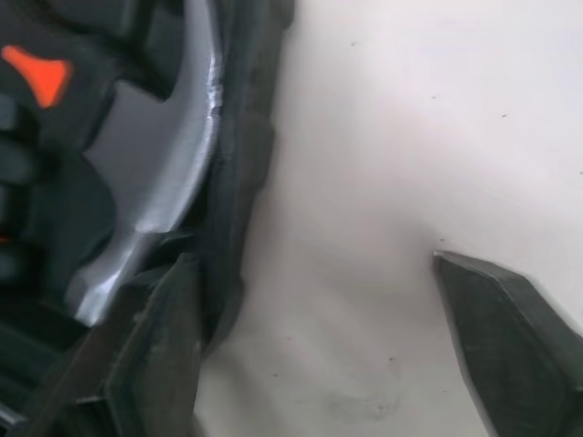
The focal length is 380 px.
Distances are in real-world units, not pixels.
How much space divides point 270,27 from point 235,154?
31mm

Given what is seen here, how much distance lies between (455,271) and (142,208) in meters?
0.075

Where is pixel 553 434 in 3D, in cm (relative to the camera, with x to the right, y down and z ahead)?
(4.2, 3.5, 5.9)

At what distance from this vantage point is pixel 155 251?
0.298ft

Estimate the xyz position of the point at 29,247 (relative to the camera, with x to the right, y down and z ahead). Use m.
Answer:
(-0.079, 0.009, 0.115)

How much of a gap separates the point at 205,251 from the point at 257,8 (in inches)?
2.23

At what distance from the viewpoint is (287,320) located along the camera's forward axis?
110mm

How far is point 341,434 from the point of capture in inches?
4.18

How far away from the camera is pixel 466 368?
3.30 inches

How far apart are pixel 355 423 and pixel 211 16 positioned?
0.111 meters

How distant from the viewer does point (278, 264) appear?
110 millimetres

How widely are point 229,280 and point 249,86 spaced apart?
0.149ft

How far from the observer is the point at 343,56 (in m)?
0.105

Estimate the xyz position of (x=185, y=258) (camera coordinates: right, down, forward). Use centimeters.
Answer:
(-2.5, 0.9, 8.8)

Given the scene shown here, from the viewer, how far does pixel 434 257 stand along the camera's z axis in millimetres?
100

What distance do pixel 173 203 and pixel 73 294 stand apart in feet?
0.120

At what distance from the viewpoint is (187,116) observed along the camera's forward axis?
0.286 feet

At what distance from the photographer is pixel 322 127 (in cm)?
10.6
